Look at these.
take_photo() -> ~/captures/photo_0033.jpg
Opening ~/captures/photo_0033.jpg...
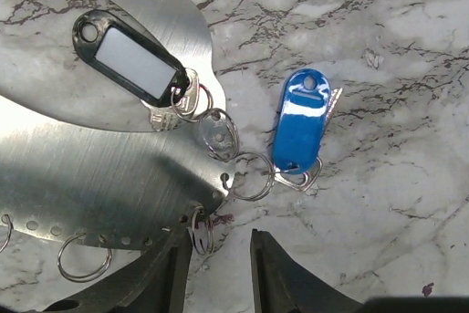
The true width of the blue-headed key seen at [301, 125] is 2.3cm.
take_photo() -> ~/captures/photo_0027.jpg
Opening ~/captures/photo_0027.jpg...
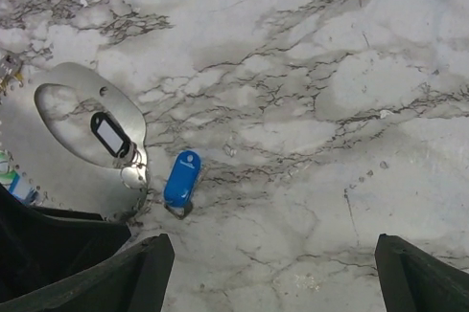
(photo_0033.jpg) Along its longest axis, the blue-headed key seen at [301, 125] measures 4.9cm.
